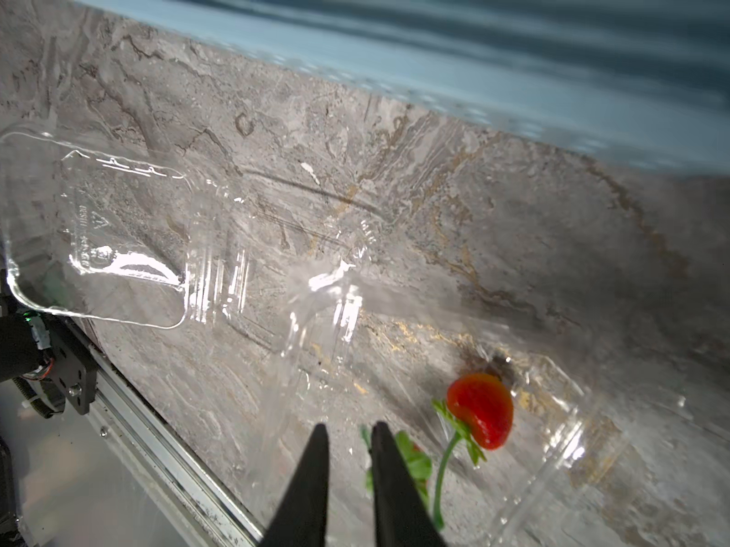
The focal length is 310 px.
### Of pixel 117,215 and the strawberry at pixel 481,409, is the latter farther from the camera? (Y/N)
N

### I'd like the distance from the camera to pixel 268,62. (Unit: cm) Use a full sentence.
From the viewpoint of this photo, pixel 268,62 is 15.6 cm away.

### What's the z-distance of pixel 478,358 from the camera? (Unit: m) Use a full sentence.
Pixel 478,358 has a depth from the camera of 0.138 m.

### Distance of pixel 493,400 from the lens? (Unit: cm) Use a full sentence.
The camera sees pixel 493,400 at a depth of 12.1 cm.

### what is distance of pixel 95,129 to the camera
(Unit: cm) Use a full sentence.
Pixel 95,129 has a depth from the camera of 23.2 cm.

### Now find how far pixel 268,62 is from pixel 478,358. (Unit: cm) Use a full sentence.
From pixel 478,358 to pixel 268,62 it is 17.1 cm.

